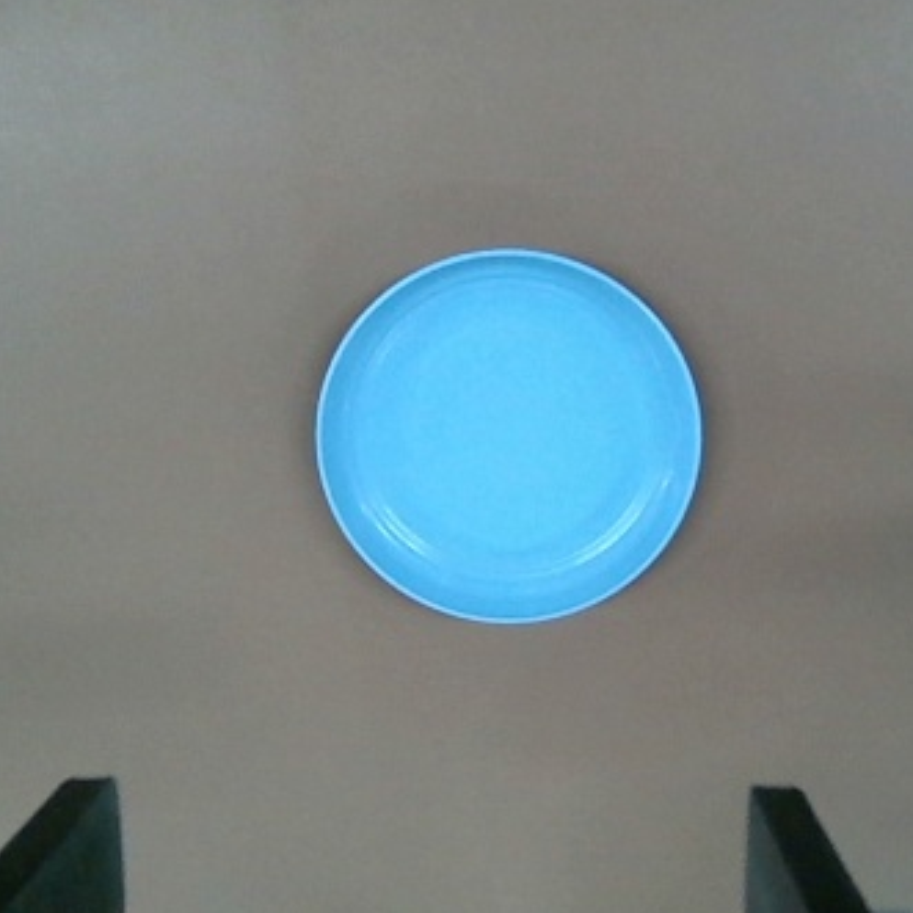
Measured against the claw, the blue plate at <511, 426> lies right.
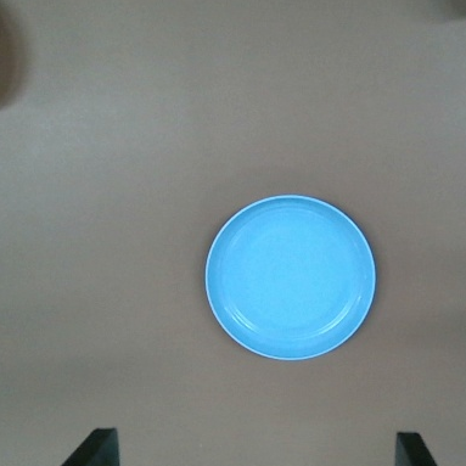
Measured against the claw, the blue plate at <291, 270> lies right.
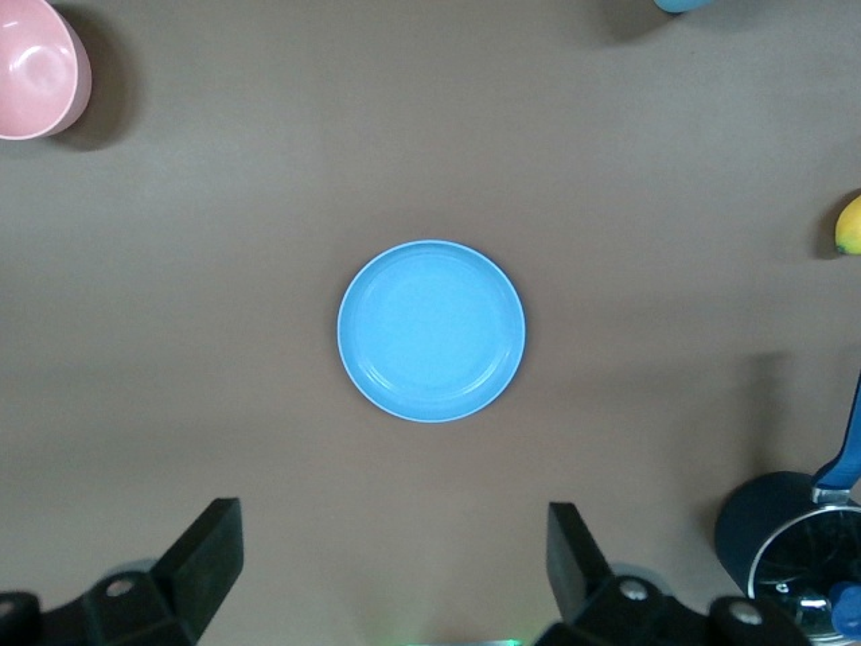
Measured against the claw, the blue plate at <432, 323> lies right.
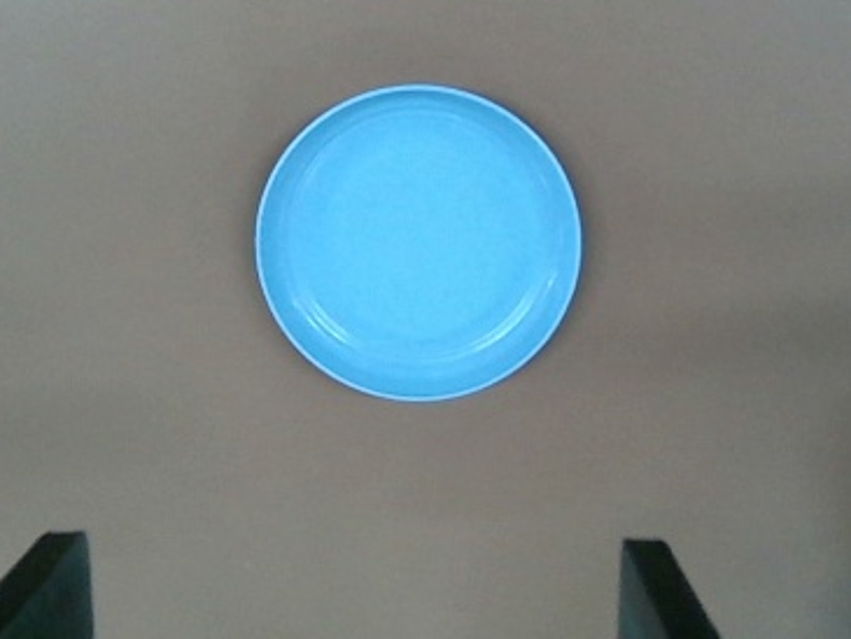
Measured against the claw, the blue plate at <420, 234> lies right.
